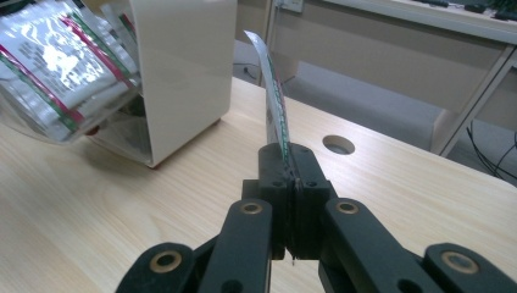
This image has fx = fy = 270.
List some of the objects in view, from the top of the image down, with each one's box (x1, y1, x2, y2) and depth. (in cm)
1. plastic snack packet: [100, 0, 139, 62], 20.7 cm
2. white box: [129, 0, 237, 167], 26.4 cm
3. plastic snack packet: [0, 1, 139, 143], 18.7 cm
4. black cable: [467, 122, 517, 179], 151.2 cm

